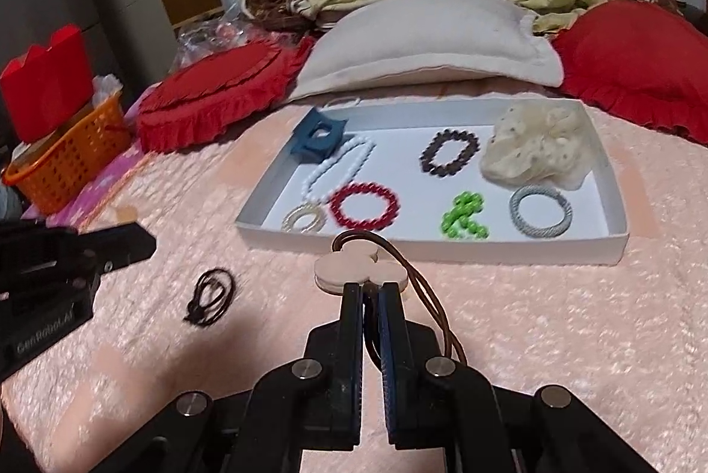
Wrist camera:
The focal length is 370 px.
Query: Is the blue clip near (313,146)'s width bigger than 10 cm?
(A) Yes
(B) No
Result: (B)
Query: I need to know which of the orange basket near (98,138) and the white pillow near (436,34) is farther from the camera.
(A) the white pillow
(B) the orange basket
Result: (B)
